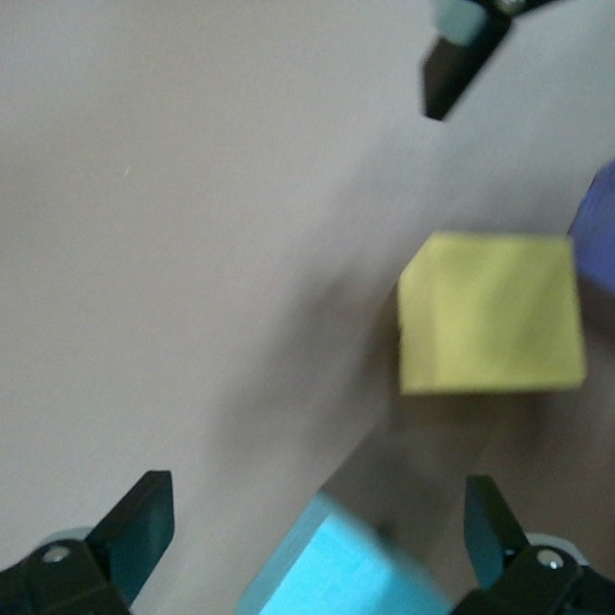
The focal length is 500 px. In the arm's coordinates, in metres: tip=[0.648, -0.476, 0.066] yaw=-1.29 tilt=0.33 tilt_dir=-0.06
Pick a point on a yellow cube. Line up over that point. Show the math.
Yellow cube: pixel (491, 311)
Spot straight below the gripper: (313, 478)
Offset right in the image ≈ 0.067 m
Offset up in the image ≈ 0.066 m
Image right, in the arm's axes = (cos(yaw), sin(yaw)) = (cos(-1.29), sin(-1.29)) = (0.277, -0.961)
Image up, in the arm's axes = (-sin(yaw), cos(yaw)) = (0.961, 0.277)
Move = offset right · image right + offset up · image up = 0.067 · (0.277, -0.961) + 0.066 · (0.961, 0.277) = (0.082, -0.046) m
Goal = tip + move = (0.648, -0.476) + (0.082, -0.046) = (0.730, -0.522) m
Distance to move = √(0.082² + (-0.046)²) = 0.094 m
Lined up before the move (within 0.02 m)? 0.094 ≥ 0.02, so no
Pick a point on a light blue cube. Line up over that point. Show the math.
Light blue cube: pixel (341, 572)
Spot straight below the gripper: (313, 478)
Offset right in the image ≈ 0.007 m
Offset up in the image ≈ -0.026 m
Image right, in the arm's axes = (cos(yaw), sin(yaw)) = (cos(-1.29), sin(-1.29)) = (0.277, -0.961)
Image up, in the arm's axes = (-sin(yaw), cos(yaw)) = (0.961, 0.277)
Move = offset right · image right + offset up · image up = 0.007 · (0.277, -0.961) + (-0.026) · (0.961, 0.277) = (-0.023, -0.014) m
Goal = tip + move = (0.648, -0.476) + (-0.023, -0.014) = (0.625, -0.490) m
Distance to move = √((-0.023)² + (-0.014)²) = 0.027 m
Lined up before the move (within 0.02 m)? 0.027 ≥ 0.02, so no
